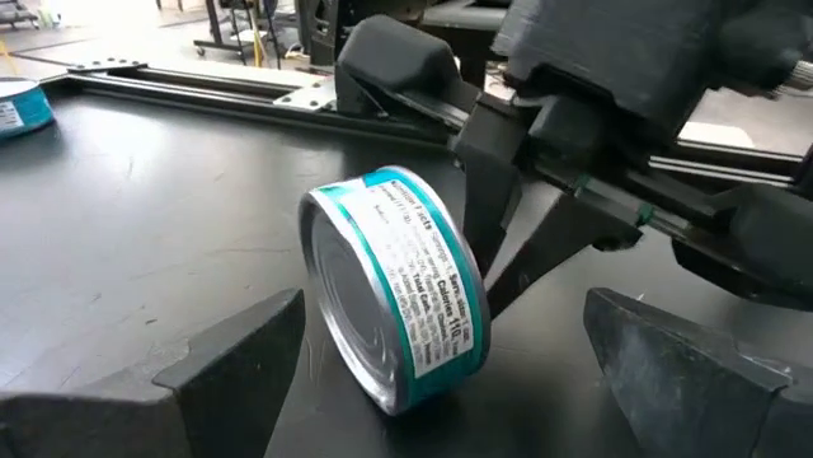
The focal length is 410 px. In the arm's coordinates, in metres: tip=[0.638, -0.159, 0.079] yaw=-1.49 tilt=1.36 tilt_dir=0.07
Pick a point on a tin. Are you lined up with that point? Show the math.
Tin: pixel (396, 305)
Where the gripper would land, going straight down: (437, 376)
Error right in the image ≈ -0.014 m
Error up in the image ≈ 0.004 m
Image right, in the arm's axes = (cos(yaw), sin(yaw)) = (cos(-1.49), sin(-1.49)) = (0.081, -0.997)
Image up, in the arm's axes = (-sin(yaw), cos(yaw)) = (0.997, 0.081)
Move = error right × image right + error up × image up = -0.014 × (0.081, -0.997) + 0.004 × (0.997, 0.081) = (0.003, 0.014) m
Target = tip + move = (0.638, -0.159) + (0.003, 0.014) = (0.641, -0.145) m
Distance to move = √(0.003² + 0.014²) = 0.014 m
Lined up (within 0.02 m)? 0.014 < 0.02, so yes
